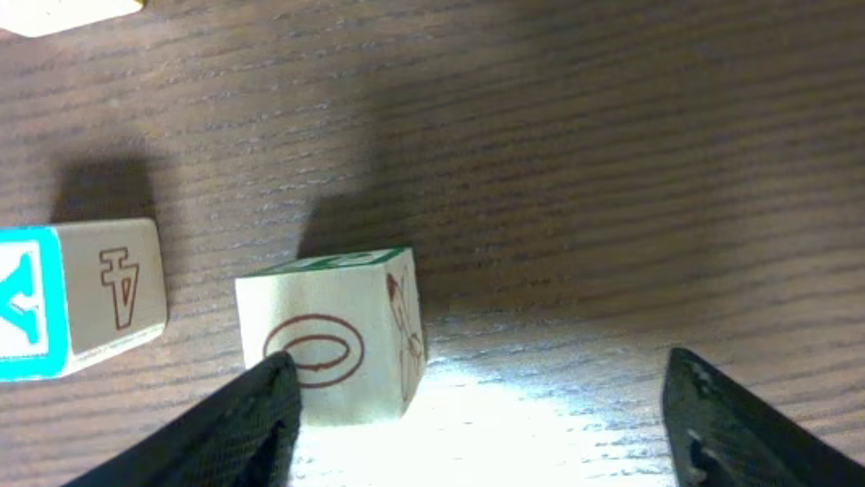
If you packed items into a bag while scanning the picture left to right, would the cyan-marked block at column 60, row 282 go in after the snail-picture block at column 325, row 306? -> no
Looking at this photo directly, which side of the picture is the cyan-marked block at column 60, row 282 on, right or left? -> left
